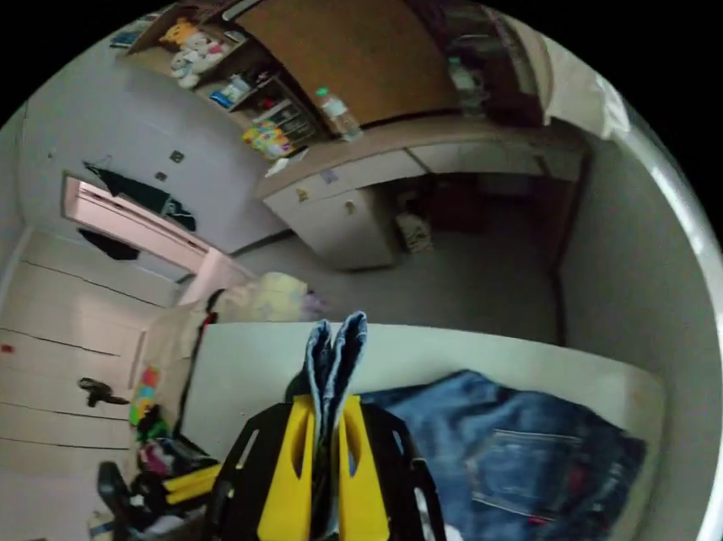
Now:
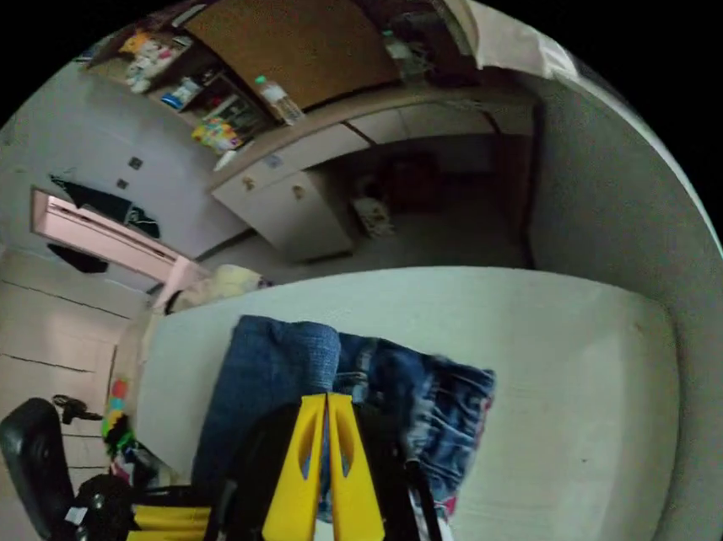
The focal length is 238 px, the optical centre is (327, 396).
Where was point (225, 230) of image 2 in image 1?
[263, 229]
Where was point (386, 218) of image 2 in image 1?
[428, 236]
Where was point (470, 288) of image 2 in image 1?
[518, 356]
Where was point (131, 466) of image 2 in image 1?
[170, 458]
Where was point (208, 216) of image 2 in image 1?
[248, 215]
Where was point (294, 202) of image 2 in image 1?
[344, 216]
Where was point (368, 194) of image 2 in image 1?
[410, 209]
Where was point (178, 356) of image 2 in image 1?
[245, 366]
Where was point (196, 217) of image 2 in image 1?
[235, 215]
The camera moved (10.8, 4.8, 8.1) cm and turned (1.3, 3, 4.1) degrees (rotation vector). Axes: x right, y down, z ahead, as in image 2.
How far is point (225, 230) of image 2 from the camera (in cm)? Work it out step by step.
Match in image 1: (263, 229)
Lens distortion: too large to triangulate
Estimated depth: about 146.1 cm
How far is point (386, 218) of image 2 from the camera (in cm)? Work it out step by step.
Match in image 1: (428, 236)
Lens distortion: too large to triangulate
Estimated depth: about 92.3 cm
